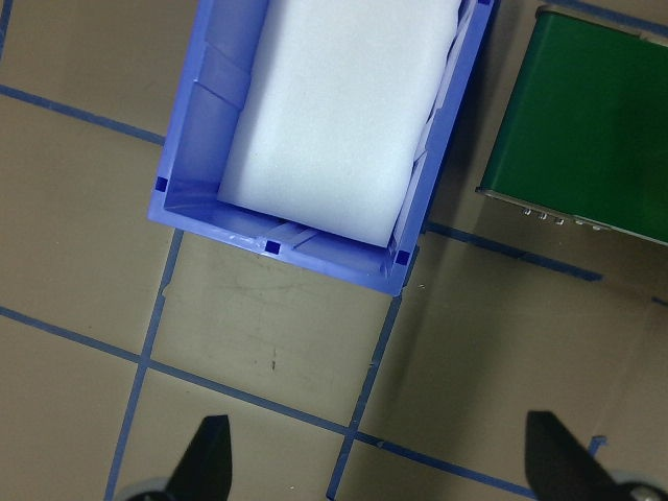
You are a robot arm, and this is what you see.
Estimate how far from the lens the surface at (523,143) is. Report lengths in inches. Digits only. 15.6
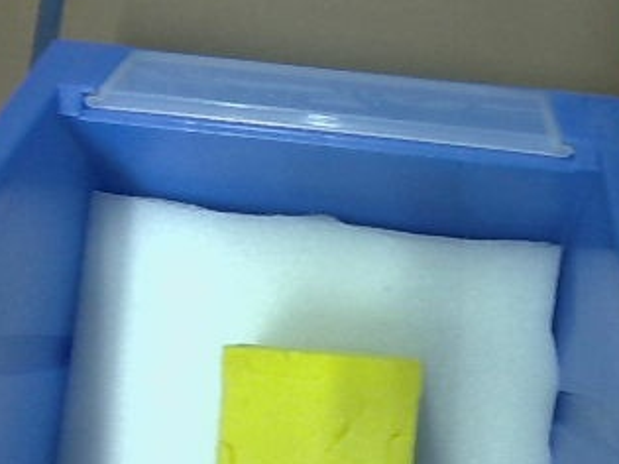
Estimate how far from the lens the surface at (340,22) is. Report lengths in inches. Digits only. 14.5
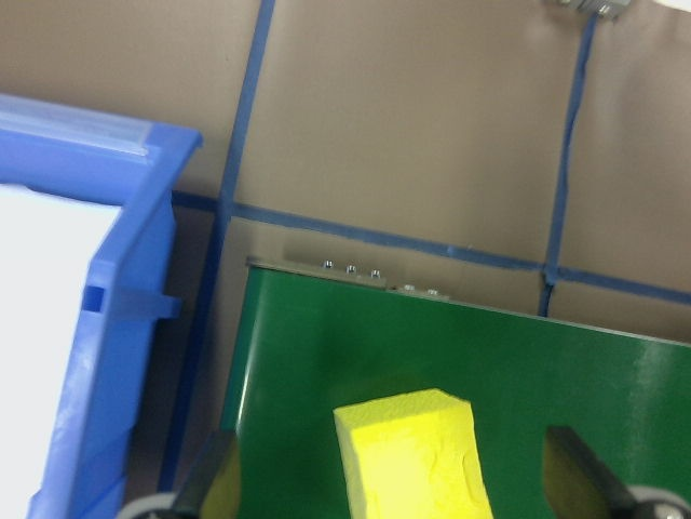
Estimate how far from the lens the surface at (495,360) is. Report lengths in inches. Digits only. 11.1
